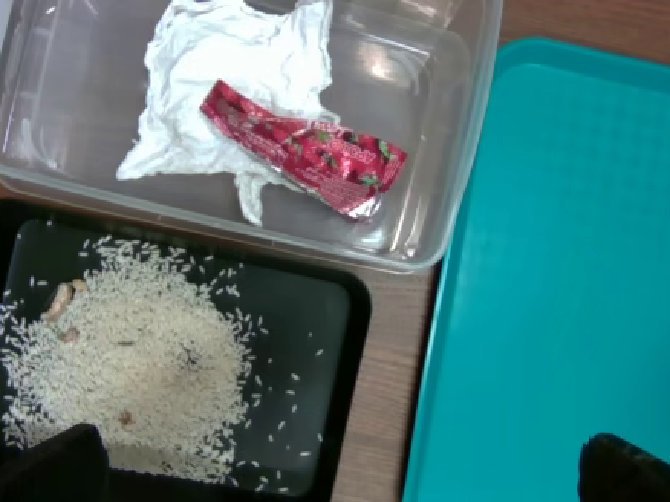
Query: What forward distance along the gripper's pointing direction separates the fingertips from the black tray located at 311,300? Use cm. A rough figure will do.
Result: 26 cm.
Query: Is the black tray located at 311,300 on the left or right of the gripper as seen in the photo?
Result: Left.
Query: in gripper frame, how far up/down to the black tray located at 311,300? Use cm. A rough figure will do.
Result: 11 cm down.
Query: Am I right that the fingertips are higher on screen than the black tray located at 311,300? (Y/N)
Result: N.
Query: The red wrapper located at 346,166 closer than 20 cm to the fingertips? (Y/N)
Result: N.
